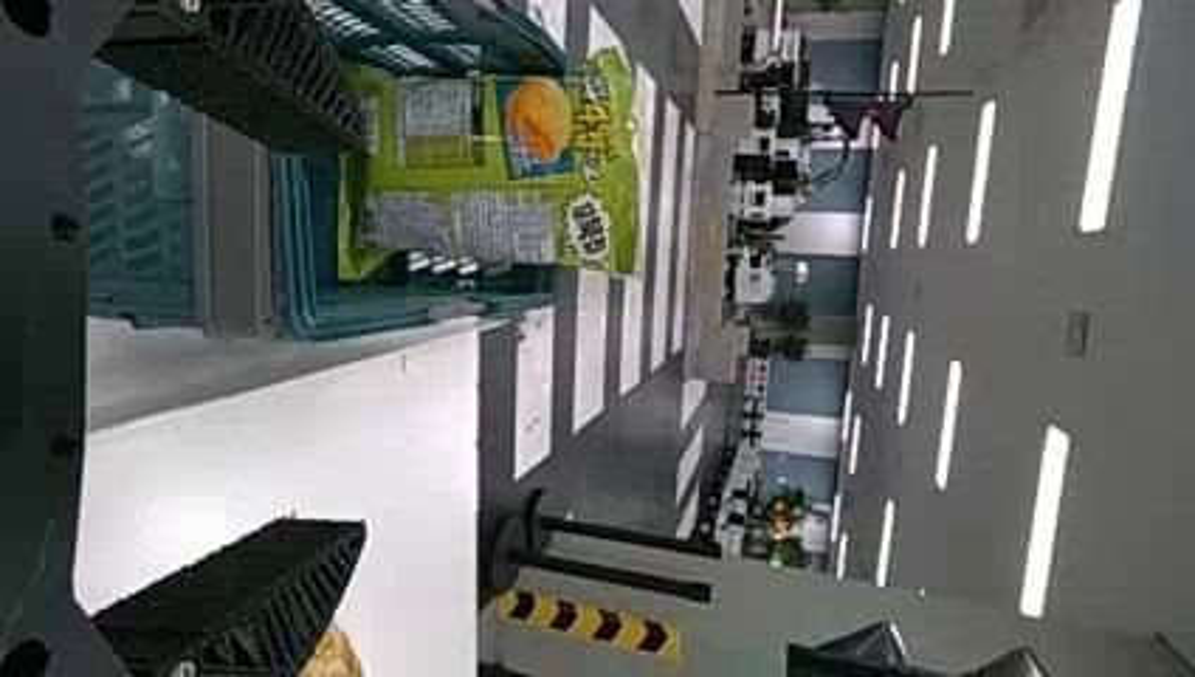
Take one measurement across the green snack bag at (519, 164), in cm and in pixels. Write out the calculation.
Actual span ~ 22.5 cm
Edges: (341, 166), (634, 163)
Apparent span = sqrt((634 - 341)**2 + (166 - 163)**2) = 293 px
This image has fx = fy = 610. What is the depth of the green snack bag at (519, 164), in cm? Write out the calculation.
Depth = focal length * actual span / apparent span = 610 * 22.5 / 293 = 46.8 cm
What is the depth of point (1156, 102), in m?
2.934
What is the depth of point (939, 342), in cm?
659.3
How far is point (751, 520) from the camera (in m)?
10.388
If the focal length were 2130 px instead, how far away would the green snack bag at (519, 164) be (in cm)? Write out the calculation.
Depth = focal length * actual span / apparent span = 2130 * 22.5 / 293 = 163.6 cm
